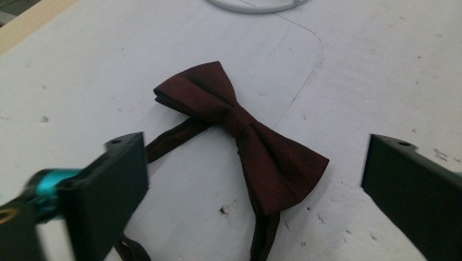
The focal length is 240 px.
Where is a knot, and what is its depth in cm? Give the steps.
Location: (238, 119)
Edge pixels: (226, 130), (246, 111)
Size in the image = sqrt((246 - 226)^2 + (130 - 111)^2) = 28 px
Physical size ≈ 1.8 cm
Distance from the camera = focal length * physical size / size in the image = 240 * 1.8 / 28 = 15.4 cm
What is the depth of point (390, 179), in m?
0.083
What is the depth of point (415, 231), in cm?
7.2
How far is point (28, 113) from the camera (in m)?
0.188
